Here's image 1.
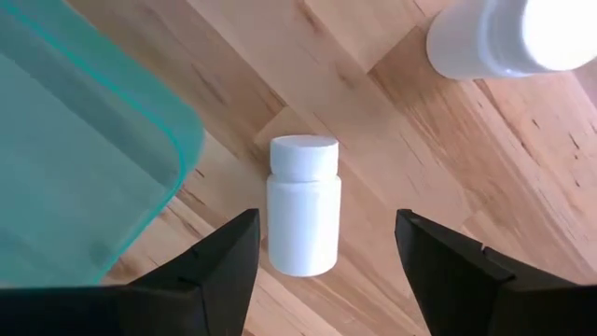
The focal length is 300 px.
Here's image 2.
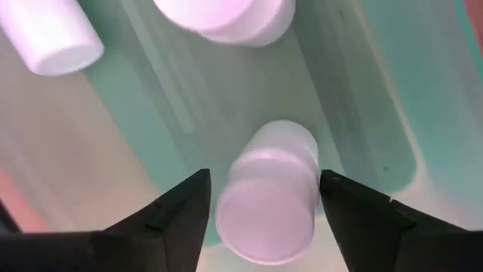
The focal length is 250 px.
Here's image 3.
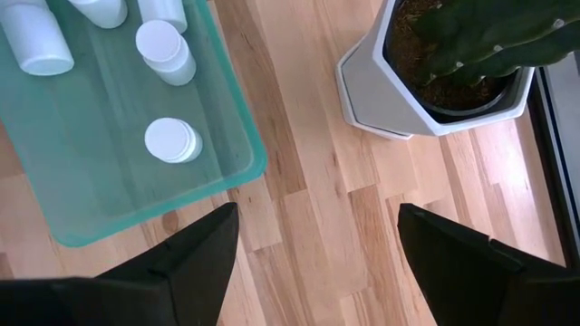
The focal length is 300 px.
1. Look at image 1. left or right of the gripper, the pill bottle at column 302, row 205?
Left, as far as I can tell.
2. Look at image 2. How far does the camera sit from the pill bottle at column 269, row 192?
It's about 3 in away.
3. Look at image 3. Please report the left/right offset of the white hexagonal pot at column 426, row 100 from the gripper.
4 in to the right or so.
